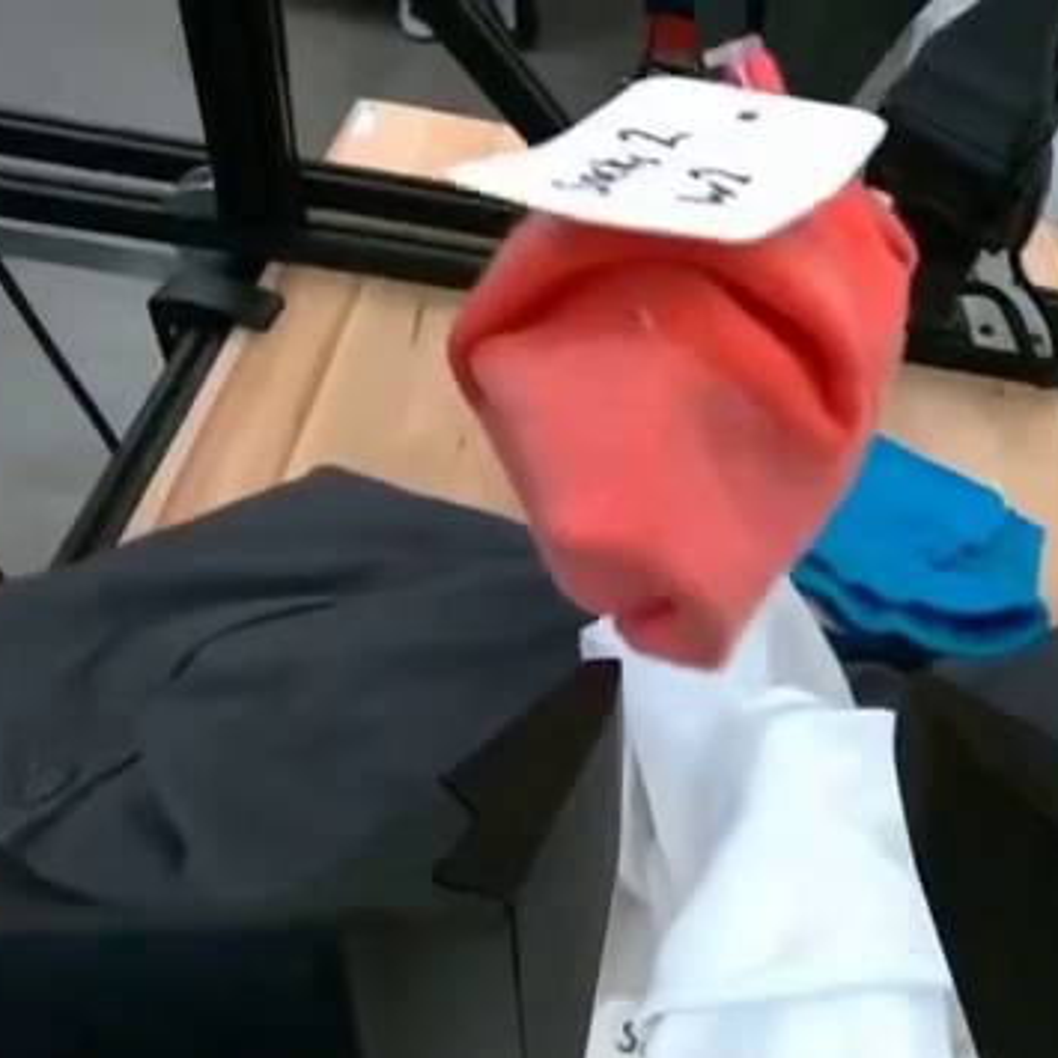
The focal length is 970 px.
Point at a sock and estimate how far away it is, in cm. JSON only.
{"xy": [680, 388], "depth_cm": 10.6}
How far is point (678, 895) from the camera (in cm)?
25.0
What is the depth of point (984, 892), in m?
0.08
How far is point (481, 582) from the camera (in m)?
0.34
